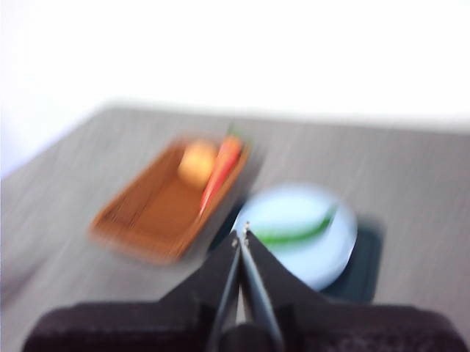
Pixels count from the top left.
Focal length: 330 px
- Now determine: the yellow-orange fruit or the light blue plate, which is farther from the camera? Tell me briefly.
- The yellow-orange fruit.
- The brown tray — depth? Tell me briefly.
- It's 63.0 cm away.
